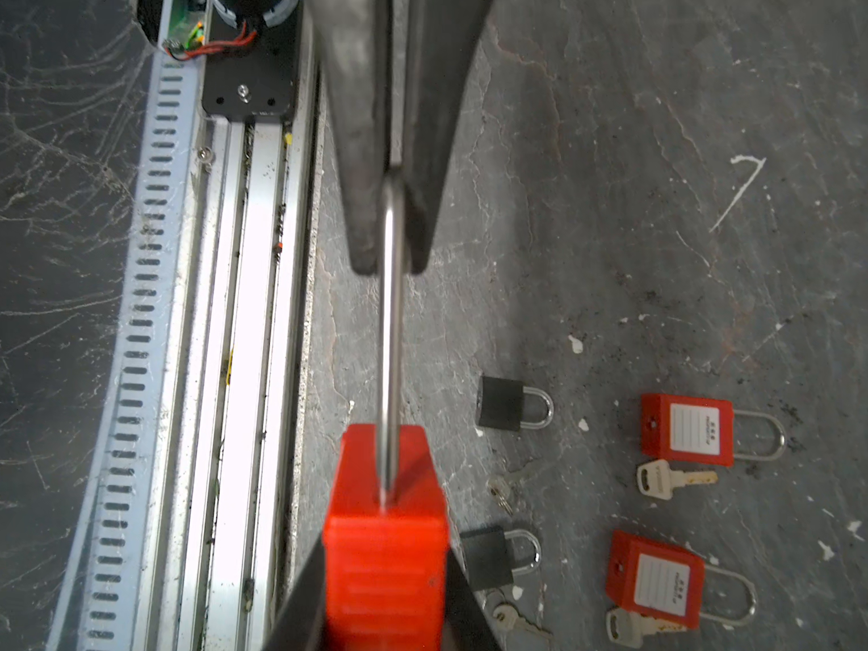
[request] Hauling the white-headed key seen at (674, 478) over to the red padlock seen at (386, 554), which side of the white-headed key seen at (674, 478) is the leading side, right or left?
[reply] left
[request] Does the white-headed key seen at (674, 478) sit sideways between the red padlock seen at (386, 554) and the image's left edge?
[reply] no
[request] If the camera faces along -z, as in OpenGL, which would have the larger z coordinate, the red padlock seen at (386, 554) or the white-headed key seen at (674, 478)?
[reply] the red padlock
